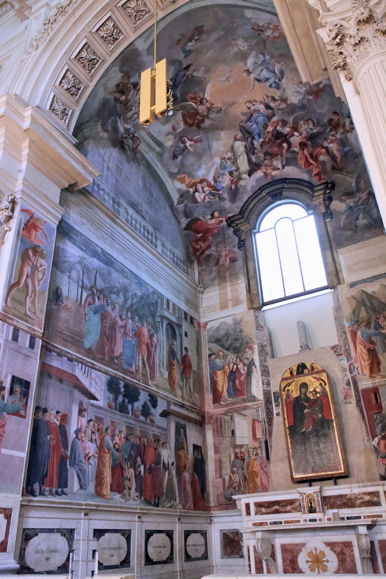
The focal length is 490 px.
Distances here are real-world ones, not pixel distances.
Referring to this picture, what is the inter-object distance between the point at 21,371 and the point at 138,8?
8.30m

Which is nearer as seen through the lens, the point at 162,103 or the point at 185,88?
the point at 162,103

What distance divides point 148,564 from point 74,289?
559cm

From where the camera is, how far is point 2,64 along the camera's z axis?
10.8 m

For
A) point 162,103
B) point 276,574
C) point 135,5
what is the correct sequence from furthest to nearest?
point 135,5
point 276,574
point 162,103

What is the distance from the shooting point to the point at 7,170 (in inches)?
345

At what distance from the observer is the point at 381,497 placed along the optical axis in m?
9.33

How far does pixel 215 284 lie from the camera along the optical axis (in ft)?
48.9

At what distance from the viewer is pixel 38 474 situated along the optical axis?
7684mm

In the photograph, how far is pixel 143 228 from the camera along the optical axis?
13133 mm

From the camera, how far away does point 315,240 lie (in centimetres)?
1391

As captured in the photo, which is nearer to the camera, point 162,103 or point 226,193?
point 162,103

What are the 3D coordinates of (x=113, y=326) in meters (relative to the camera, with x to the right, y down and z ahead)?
(-1.72, 0.80, 10.66)

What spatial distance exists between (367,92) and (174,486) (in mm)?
9245

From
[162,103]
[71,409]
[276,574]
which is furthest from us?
[71,409]

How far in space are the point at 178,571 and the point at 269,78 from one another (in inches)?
476

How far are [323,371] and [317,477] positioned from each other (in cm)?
241

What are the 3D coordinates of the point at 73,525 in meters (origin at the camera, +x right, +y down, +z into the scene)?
(-1.95, 3.84, 8.00)

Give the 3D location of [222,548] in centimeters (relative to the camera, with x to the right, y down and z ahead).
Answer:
(70, 619, 1175)

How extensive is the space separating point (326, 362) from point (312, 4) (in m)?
8.35

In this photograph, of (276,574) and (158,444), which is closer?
(276,574)

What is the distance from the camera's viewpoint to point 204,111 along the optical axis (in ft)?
45.8

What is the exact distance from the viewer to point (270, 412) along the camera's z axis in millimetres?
12375
